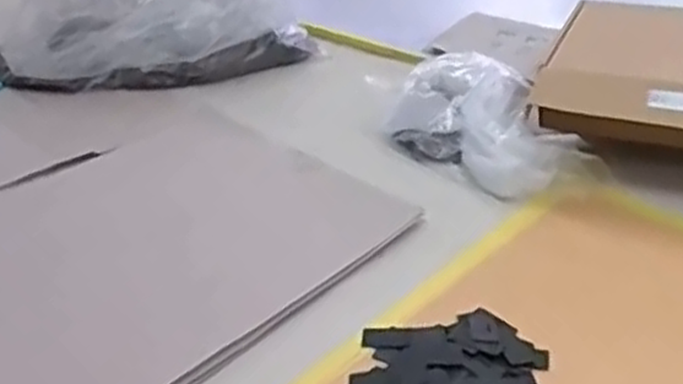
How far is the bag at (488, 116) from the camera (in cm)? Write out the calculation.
Endpoints: (414, 67), (589, 157)
Actual size ~ 23.3 cm
Size in the image = sqrt((589 - 414)**2 + (157 - 67)**2) = 197 px
Focal length ~ 820 px
Distance from the camera = focal length * actual size / size in the image = 820 * 23.3 / 197 = 97.0 cm
